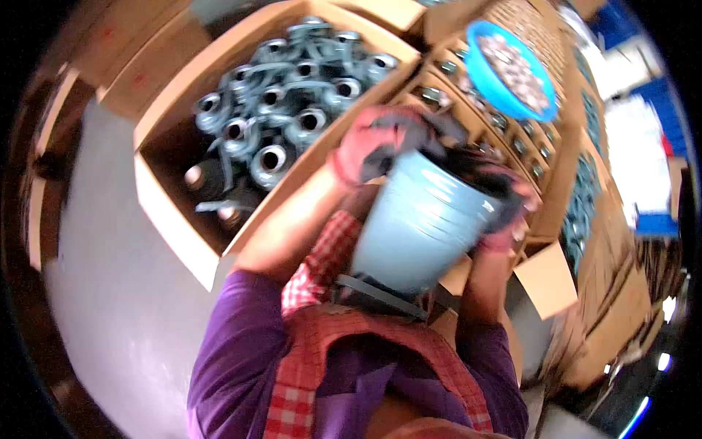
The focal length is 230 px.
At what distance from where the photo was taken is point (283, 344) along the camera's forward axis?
195 mm

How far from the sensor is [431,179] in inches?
7.54

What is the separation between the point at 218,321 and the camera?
188 mm

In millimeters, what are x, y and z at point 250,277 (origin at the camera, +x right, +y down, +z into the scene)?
(-114, 66, 243)

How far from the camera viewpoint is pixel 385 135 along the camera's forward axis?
193 mm

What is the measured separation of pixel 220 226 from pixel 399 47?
66.4 cm

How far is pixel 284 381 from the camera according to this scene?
14.5cm

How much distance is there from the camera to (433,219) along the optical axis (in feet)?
0.672

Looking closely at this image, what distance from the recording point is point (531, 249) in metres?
0.626

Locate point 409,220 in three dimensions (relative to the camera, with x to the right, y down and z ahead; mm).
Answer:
(62, -1, 220)

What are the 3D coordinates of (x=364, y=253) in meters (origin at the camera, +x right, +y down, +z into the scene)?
(0.023, 0.042, 0.292)

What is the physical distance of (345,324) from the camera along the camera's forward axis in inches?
8.84

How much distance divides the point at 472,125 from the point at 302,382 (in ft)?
2.302

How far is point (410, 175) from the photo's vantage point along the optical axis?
0.203 metres
